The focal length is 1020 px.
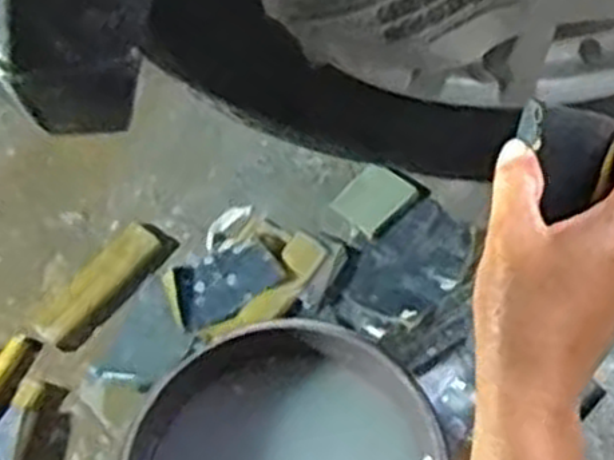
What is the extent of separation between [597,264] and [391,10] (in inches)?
15.31

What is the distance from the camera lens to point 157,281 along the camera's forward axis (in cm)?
103.5

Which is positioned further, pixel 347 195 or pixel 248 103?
pixel 347 195

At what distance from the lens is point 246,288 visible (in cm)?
102.3

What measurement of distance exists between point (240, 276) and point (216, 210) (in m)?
0.085

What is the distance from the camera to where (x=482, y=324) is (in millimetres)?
491

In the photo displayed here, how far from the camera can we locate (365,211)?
1.061m

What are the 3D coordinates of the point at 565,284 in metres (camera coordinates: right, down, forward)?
(0.122, 0.025, 0.474)

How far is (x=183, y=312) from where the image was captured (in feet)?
3.338

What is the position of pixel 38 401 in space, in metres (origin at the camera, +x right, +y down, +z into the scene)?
(-0.252, 0.162, 0.987)

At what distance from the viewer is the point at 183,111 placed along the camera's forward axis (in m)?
1.123

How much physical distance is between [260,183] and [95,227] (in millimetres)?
176

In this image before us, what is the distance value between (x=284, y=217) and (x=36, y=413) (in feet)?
1.008

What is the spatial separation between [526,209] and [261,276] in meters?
0.553

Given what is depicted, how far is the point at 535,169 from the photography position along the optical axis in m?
0.510

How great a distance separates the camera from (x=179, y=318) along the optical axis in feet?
3.330

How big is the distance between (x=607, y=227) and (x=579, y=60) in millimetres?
513

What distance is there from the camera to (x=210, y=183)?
108.7cm

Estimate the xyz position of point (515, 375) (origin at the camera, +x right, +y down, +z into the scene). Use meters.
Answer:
(0.098, 0.068, 0.473)
